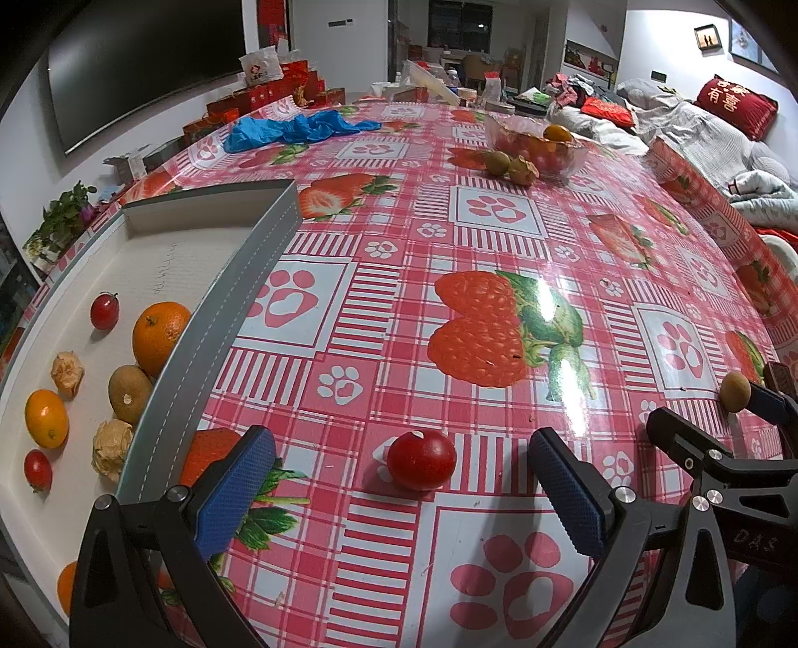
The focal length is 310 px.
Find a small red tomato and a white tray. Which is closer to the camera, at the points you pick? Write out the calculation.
Small red tomato: at (422, 460), depth: about 9.3 cm
White tray: at (164, 248), depth: about 18.8 cm
Comparison: 9.3 < 18.8
Answer: small red tomato
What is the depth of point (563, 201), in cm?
24.6
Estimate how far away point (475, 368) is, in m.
0.14
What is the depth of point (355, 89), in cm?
323.0
